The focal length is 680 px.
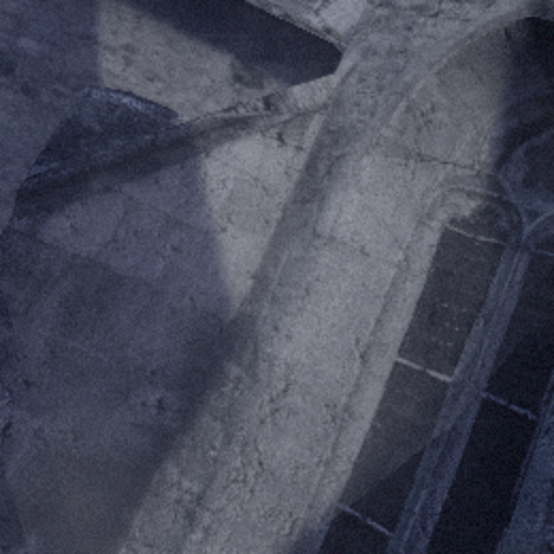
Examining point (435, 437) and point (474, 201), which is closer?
point (435, 437)

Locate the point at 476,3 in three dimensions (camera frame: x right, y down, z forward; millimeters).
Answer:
(966, -1338, 3063)

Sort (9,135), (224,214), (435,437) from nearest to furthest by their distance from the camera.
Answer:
(435,437)
(224,214)
(9,135)

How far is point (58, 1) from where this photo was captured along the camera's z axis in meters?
6.73

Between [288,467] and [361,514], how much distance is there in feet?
1.20

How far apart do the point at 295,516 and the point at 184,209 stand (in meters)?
1.47

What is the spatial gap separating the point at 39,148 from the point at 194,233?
3763mm

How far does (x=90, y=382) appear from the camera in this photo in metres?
3.49

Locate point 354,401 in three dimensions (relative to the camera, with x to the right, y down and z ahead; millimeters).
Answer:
(374, 539, 3269)

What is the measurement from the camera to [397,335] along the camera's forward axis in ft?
10.8

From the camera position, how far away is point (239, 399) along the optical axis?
3.32m

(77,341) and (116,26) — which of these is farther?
(116,26)

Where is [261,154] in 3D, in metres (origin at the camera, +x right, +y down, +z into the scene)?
(-0.08, -0.65, 3.56)

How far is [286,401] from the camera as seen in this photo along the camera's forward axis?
3234mm

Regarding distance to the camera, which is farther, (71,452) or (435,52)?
(71,452)

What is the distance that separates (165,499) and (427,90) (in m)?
2.21

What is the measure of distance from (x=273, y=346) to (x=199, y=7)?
4.66 m

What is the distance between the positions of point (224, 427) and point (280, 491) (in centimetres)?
37

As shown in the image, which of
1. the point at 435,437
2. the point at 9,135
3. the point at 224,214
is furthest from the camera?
the point at 9,135

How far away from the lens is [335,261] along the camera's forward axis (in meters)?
3.26

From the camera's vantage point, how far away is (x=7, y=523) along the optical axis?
3466 mm

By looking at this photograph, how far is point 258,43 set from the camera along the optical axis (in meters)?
6.73

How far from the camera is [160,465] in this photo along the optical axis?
358 cm
